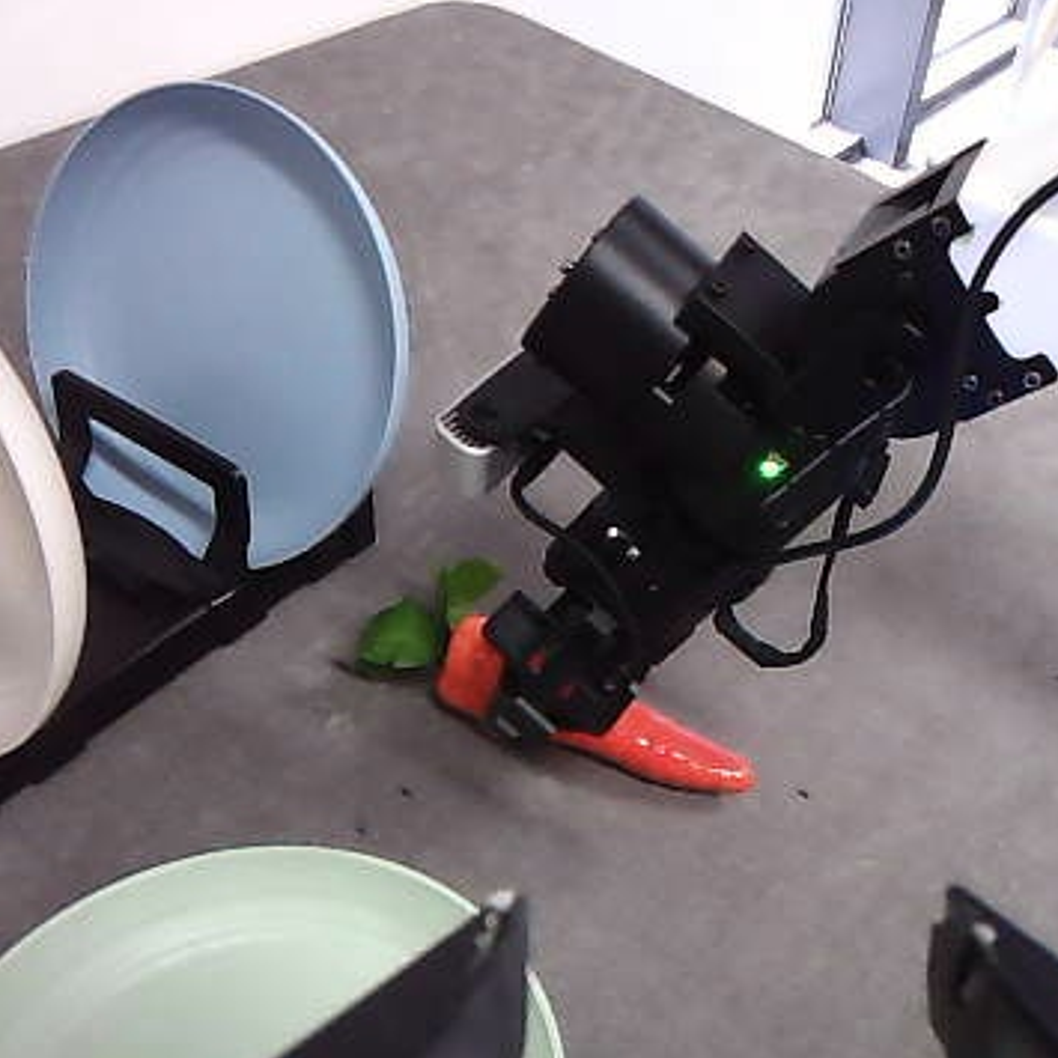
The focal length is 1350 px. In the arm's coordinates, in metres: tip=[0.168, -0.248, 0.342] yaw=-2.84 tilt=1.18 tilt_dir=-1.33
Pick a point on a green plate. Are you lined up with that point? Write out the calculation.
Green plate: pixel (171, 982)
Going straight down, the gripper lands: below the image
Offset right in the image ≈ -0.153 m
Offset up in the image ≈ 0.191 m
Image right, in the arm's axes = (cos(yaw), sin(yaw)) = (cos(-2.84), sin(-2.84)) = (-0.955, -0.297)
Image up, in the arm's axes = (-sin(yaw), cos(yaw)) = (0.297, -0.955)
Move = offset right × image right + offset up × image up = -0.153 × (-0.955, -0.297) + 0.191 × (0.297, -0.955) = (0.203, -0.137) m
Goal = tip + move = (0.168, -0.248) + (0.203, -0.137) = (0.371, -0.385) m
Distance to move = √(0.203² + (-0.137)²) = 0.245 m
Lined up (within 0.02 m)? 0.245 ≥ 0.02, so no
